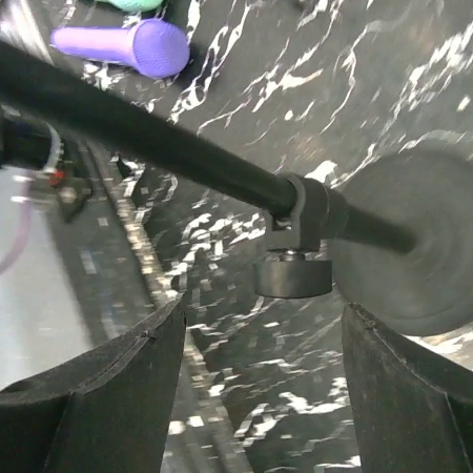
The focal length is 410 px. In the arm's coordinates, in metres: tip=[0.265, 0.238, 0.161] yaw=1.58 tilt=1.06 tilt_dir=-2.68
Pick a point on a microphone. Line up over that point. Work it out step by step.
Microphone: at (152, 46)
Where the gripper would land: (404, 294)
Gap right in the image ≈ -0.199 m
Gap up in the image ≈ 0.209 m
Image right, in the arm's axes = (cos(yaw), sin(yaw)) = (cos(1.58), sin(1.58)) = (-0.009, 1.000)
Image up, in the arm's axes = (-sin(yaw), cos(yaw)) = (-1.000, -0.009)
Move = gap right * image right + gap up * image up = -0.199 * (-0.009, 1.000) + 0.209 * (-1.000, -0.009) = (-0.207, -0.201) m
New position = tip + move = (0.265, 0.238) + (-0.207, -0.201) = (0.058, 0.037) m
Length of the move = sqrt((-0.207)^2 + (-0.201)^2) = 0.289 m
Lined up already (within 0.02 m)? 0.289 >= 0.02, so no
